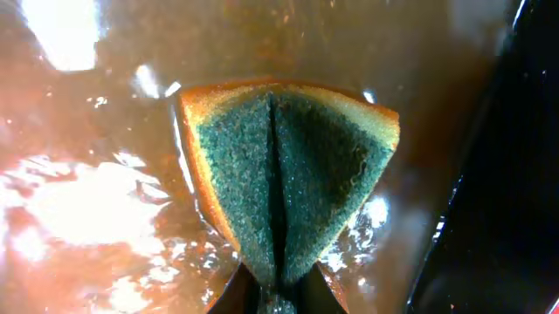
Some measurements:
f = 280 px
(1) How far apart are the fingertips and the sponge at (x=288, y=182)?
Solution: 3.6 centimeters
